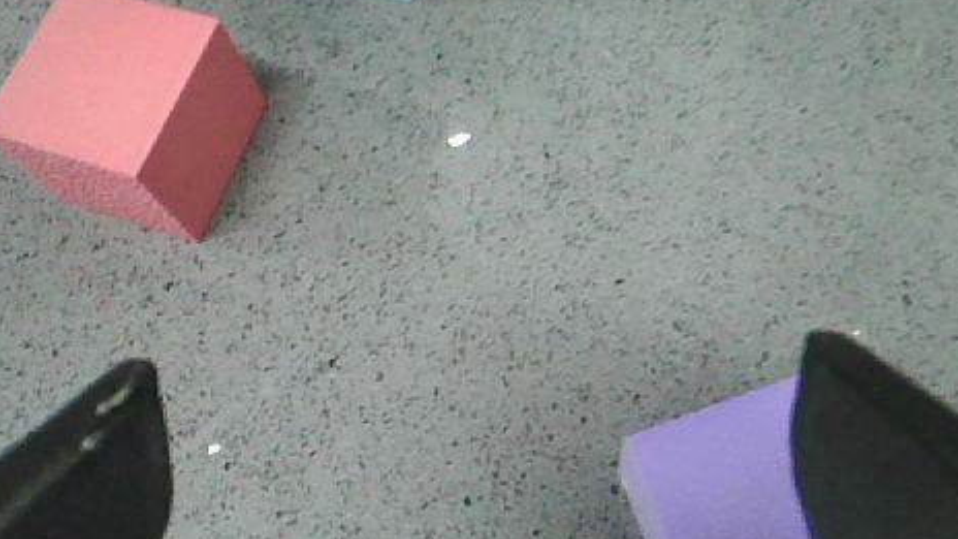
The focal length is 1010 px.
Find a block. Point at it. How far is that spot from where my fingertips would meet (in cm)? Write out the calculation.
Where the fingertips would meet: at (496, 424), depth ≈ 11.7 cm
Block: at (131, 106), depth ≈ 33.5 cm
Ahead = object depth − fingertip depth = 33.5 − 11.7 = 21.8 cm
Right of the fingertips ≈ -11.4 cm
Down from the fingertips ≈ -4.5 cm
Total distance = √(ahead² + right² + down²) = √(21.8² + (-11.4)² + (-4.5)²) = 25.0 cm
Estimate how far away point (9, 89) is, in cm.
34.2
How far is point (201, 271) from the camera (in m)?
0.372
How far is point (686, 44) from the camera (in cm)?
39.4
